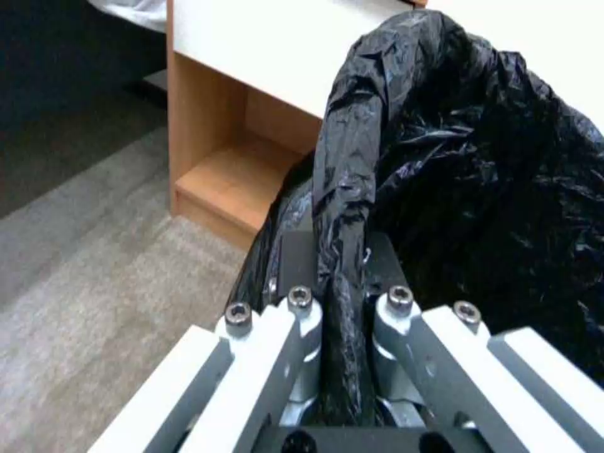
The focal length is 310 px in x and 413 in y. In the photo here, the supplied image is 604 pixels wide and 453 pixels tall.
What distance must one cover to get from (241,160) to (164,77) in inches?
17.27

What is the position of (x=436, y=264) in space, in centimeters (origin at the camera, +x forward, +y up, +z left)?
(21.3, -2.0, -9.5)

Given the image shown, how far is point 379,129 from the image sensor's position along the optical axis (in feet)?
0.378

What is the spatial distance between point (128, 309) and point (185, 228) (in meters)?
0.191

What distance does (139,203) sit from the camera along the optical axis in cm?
68.5

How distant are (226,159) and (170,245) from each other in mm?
209

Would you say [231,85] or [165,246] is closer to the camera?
[165,246]

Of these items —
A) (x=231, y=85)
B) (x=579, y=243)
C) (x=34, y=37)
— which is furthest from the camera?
(x=231, y=85)

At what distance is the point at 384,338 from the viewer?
0.292 feet

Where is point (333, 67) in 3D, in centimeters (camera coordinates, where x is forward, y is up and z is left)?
(43.7, 16.8, -4.8)

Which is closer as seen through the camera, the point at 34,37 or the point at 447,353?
the point at 447,353

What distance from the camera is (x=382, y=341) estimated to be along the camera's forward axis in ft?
0.294

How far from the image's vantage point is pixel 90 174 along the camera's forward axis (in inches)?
27.85

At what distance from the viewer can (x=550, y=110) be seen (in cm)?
16.8

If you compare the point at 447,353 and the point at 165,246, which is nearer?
the point at 447,353

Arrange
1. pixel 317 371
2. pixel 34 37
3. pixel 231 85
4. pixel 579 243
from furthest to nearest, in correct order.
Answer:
pixel 231 85 > pixel 34 37 > pixel 579 243 > pixel 317 371

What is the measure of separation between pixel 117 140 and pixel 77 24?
0.377 meters

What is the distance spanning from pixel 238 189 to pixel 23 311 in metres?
0.389

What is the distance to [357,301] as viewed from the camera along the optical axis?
0.302 ft

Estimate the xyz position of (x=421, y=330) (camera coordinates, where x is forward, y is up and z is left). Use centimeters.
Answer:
(7.9, -2.0, -3.1)

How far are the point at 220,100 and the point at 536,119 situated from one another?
0.647 m

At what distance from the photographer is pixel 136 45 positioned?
0.587 m

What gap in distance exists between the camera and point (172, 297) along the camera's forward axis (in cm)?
55.0
